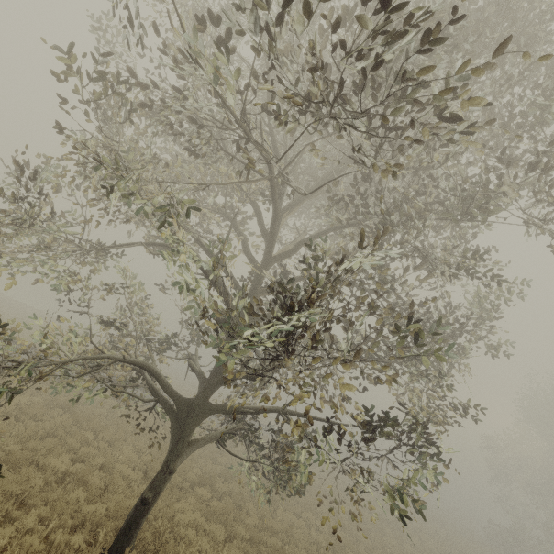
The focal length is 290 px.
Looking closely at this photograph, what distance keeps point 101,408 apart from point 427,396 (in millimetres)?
15405

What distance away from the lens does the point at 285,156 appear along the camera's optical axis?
9.72 m

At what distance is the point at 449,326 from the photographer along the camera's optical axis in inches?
180

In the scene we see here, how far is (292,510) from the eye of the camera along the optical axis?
1446 centimetres

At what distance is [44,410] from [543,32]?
750 inches

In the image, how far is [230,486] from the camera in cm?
1349

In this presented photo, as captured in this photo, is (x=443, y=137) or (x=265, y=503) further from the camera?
(x=265, y=503)

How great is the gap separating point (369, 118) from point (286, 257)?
529cm

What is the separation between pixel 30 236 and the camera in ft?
25.9

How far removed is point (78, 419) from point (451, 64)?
17180 mm

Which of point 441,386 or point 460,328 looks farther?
point 460,328

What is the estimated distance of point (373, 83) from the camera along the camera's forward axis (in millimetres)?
3937

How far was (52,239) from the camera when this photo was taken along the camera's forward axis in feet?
23.5

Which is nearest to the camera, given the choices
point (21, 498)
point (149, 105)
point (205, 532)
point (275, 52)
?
point (275, 52)

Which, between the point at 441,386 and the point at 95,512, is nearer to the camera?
the point at 441,386

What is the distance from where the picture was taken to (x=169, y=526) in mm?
8105

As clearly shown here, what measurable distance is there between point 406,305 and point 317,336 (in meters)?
4.86

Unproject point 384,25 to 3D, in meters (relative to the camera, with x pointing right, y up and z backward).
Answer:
(0.88, 2.07, -2.38)

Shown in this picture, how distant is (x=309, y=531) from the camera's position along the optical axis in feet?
41.4

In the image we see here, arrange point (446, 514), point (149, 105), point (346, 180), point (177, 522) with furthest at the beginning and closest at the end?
point (446, 514), point (346, 180), point (177, 522), point (149, 105)

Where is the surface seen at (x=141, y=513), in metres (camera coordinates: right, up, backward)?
(-3.17, -5.51, -6.92)
